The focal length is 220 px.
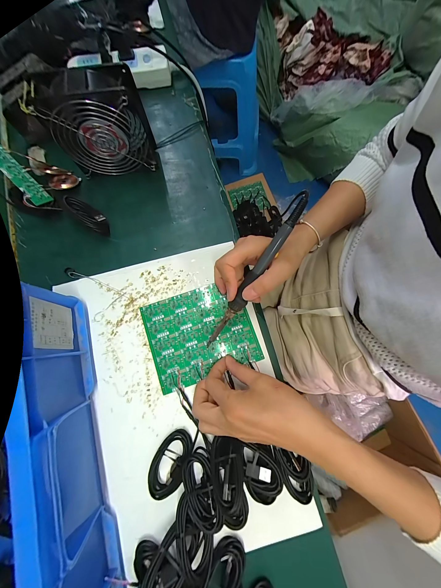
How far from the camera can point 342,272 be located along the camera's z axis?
0.326 meters

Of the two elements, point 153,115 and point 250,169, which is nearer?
point 153,115

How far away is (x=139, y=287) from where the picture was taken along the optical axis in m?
0.317

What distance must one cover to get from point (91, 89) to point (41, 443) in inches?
14.19

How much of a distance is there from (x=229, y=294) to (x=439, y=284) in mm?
191

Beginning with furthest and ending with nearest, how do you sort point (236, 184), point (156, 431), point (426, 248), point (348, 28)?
point (348, 28) > point (236, 184) > point (156, 431) > point (426, 248)

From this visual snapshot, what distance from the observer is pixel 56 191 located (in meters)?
0.328

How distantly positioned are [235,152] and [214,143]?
0.113m

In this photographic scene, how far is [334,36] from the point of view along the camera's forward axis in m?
0.947

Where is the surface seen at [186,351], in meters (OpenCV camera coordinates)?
(-0.047, 0.080, 0.300)

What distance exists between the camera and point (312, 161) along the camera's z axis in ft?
3.547

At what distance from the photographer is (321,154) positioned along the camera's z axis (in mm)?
1037

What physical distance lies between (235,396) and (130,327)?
177 mm

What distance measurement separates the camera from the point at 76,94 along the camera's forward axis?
23.3 cm

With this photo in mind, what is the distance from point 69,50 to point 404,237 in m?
0.574

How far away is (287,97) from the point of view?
1.057 metres

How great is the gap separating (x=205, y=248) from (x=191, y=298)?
0.080m

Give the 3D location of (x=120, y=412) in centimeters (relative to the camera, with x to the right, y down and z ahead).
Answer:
(-13.1, 15.5, 28.3)

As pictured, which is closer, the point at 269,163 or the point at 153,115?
the point at 153,115

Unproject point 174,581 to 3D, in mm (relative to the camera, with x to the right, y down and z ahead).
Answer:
(-48, 297, 222)

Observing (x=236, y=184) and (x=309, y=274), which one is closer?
(x=309, y=274)

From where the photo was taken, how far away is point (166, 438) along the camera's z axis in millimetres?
270

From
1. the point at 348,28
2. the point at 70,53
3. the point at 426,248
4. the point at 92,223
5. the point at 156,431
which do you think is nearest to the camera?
the point at 426,248
